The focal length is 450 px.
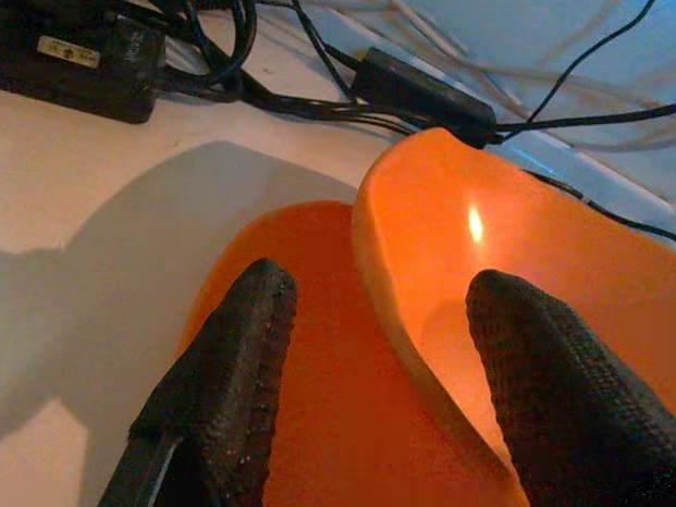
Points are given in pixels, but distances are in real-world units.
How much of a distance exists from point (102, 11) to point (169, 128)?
66mm

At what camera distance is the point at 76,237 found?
0.17 meters

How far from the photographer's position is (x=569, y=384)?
6.4cm

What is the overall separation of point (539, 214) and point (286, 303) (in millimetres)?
182

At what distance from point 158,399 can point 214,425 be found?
0.44 inches

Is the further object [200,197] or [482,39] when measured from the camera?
[482,39]

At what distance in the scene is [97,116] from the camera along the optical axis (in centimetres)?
23.1

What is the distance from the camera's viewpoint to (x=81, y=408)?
0.13 m

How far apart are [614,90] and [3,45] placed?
0.44 m

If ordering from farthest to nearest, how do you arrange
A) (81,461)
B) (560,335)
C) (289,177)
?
(289,177), (81,461), (560,335)

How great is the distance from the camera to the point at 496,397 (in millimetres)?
86

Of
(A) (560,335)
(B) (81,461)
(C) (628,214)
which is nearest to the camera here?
(A) (560,335)

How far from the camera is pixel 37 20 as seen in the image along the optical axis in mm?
216

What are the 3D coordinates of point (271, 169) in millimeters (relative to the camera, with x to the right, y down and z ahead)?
(-39, -49, 261)

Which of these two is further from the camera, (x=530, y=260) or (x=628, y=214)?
(x=628, y=214)

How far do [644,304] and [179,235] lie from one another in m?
0.23

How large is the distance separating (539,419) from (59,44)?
26.2 centimetres

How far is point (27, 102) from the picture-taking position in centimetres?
21.8

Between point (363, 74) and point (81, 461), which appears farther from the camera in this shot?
point (363, 74)

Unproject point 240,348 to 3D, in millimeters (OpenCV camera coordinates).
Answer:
(-15, 15, 68)

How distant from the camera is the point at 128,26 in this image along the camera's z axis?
250mm

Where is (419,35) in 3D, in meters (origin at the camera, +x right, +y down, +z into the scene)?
(0.077, -0.206, 0.413)

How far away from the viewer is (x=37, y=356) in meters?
0.13
